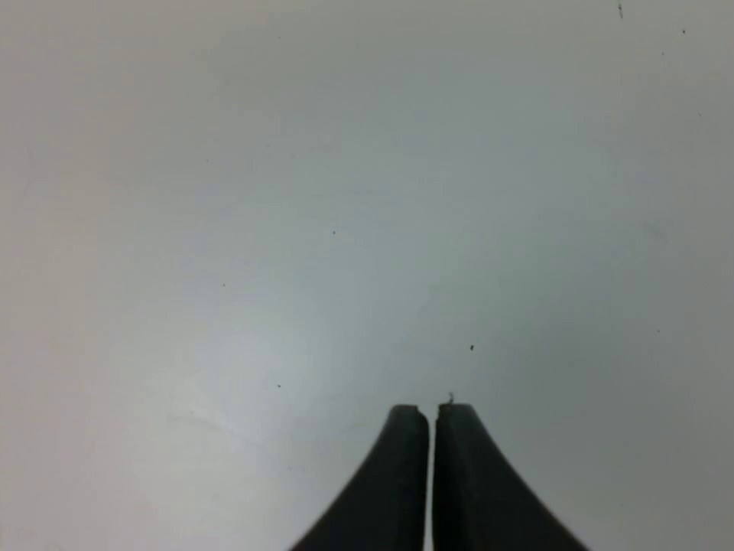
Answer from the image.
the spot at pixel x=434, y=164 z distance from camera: 9 in
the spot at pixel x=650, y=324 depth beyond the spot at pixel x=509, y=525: 6 in
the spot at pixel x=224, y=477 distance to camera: 8 in
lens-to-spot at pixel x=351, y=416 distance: 8 in
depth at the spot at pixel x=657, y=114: 9 in
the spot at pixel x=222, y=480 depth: 8 in
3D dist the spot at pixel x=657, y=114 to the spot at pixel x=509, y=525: 8 in
